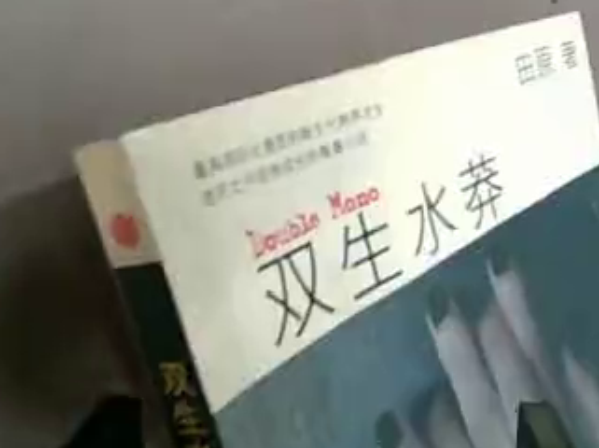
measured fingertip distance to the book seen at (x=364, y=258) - 35 millimetres
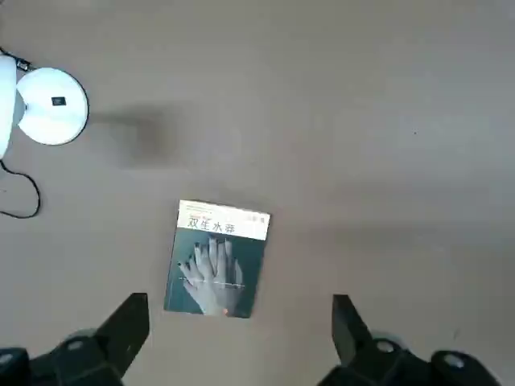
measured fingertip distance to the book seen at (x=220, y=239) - 424 millimetres
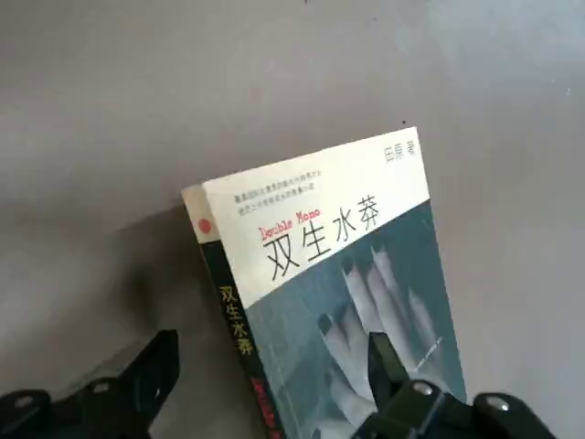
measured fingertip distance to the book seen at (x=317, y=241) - 48 millimetres
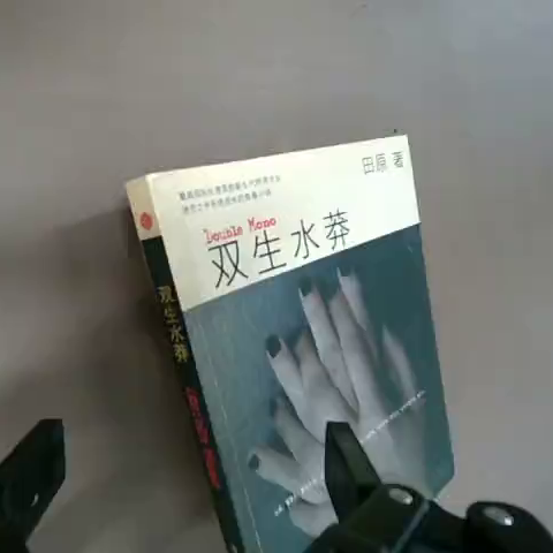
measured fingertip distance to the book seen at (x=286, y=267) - 79 millimetres
